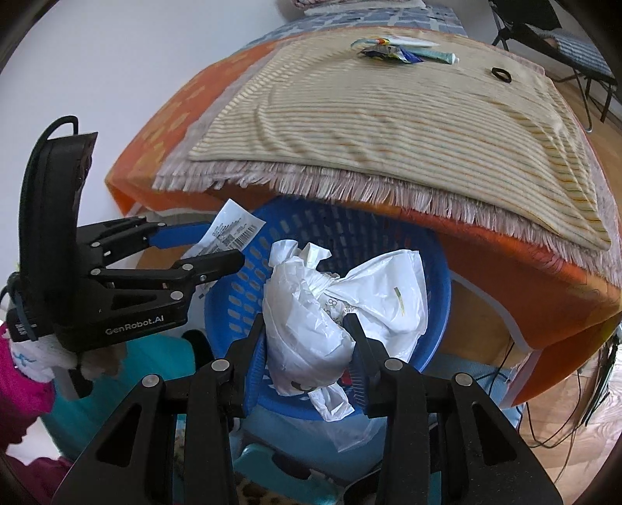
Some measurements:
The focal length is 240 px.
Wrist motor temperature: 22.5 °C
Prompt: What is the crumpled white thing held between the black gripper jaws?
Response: A plastic bag.

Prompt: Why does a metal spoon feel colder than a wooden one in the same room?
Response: Metal conducts heat away from your hand faster than wood does.

Prompt: What's the depth of the wrapper located at column 230, row 230 in this frame? Tell me briefly.
Response: Maybe 0.192 metres.

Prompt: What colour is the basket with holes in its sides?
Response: The basket is blue.

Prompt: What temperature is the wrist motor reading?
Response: 22.5 °C.

Prompt: At what distance from the camera does point column 449, row 355 appear? Tell me briefly.
Response: Estimated at 0.346 metres.

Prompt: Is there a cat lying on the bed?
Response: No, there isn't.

